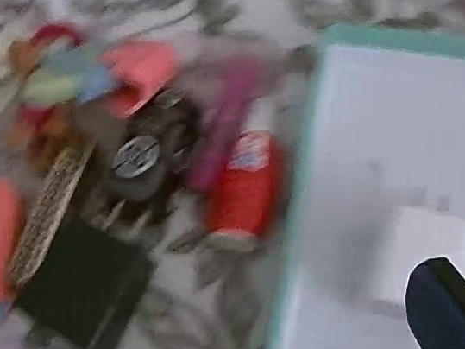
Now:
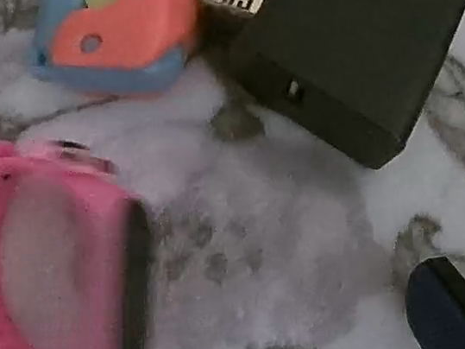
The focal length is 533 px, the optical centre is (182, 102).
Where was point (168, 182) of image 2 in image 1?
out of view
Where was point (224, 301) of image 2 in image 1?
out of view
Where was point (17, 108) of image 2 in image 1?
out of view
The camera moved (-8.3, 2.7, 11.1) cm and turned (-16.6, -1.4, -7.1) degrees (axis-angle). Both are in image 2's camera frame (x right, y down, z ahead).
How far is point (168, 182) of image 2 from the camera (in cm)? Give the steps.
Match in image 1: out of view, so can't triangulate
Estimated depth: about 13.0 cm
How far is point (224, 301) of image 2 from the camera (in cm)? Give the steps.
Match in image 1: out of view, so can't triangulate
Estimated depth: about 11.8 cm
